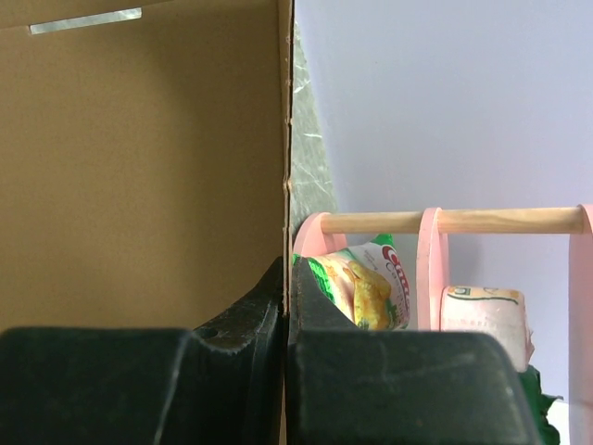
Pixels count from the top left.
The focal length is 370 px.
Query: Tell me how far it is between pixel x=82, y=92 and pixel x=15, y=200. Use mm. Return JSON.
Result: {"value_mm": 64}
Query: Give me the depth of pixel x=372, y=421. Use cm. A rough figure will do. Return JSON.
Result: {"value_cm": 3}
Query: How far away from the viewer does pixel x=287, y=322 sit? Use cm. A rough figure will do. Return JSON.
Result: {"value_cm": 9}
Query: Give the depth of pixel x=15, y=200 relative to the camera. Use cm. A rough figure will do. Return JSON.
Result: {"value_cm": 18}
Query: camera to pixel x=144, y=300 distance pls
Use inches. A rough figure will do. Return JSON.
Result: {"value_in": 7}
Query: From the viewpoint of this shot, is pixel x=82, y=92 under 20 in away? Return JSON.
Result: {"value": true}
